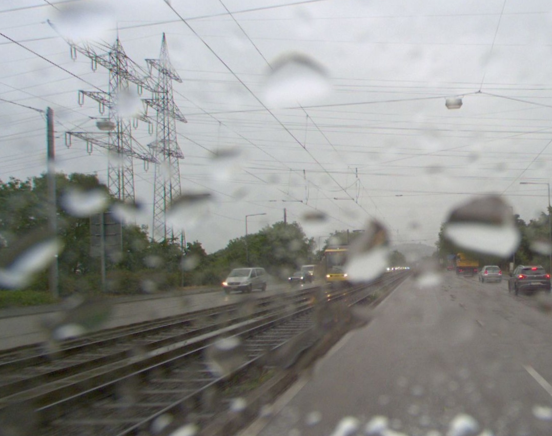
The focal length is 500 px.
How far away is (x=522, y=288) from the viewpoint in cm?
2115

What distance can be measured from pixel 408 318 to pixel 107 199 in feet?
143

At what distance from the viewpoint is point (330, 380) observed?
6.58 metres

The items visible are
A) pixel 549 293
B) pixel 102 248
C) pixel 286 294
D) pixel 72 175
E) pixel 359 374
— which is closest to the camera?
pixel 359 374

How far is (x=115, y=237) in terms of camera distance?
3923 centimetres

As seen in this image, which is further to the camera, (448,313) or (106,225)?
(106,225)

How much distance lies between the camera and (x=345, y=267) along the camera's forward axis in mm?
40568

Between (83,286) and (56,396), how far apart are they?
31.1 m

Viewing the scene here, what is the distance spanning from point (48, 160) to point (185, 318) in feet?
67.1

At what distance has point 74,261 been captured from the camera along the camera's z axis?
45.9 metres

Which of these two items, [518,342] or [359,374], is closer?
[359,374]

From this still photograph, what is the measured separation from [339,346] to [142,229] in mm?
47560

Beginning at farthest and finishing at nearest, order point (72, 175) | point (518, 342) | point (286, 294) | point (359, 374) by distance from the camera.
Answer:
1. point (72, 175)
2. point (286, 294)
3. point (518, 342)
4. point (359, 374)

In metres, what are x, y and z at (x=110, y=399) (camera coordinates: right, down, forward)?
(-2.07, 2.41, 7.32)

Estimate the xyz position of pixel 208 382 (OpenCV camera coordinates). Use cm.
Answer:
(-93, 244, 783)

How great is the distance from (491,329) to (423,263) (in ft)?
127

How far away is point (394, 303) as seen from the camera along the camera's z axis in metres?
18.9

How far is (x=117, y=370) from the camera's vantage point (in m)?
8.86

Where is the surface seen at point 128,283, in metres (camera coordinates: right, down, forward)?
(-10.14, 4.96, 40.97)

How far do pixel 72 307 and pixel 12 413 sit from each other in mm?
24439

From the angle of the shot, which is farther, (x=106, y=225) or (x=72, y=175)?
(x=72, y=175)

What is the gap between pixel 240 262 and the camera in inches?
2531

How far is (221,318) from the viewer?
18333 millimetres
